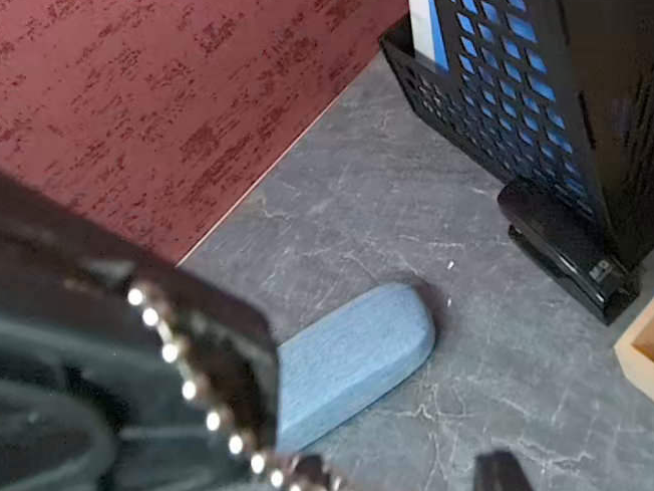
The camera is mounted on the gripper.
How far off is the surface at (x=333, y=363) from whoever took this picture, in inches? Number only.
19

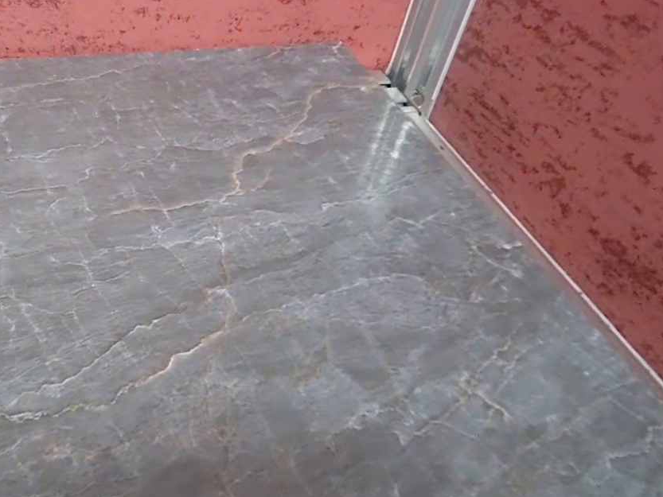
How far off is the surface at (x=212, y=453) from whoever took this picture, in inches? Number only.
8

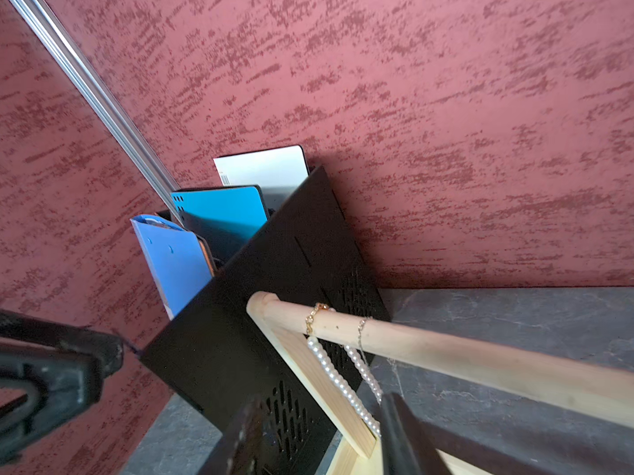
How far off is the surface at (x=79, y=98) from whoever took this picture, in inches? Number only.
22

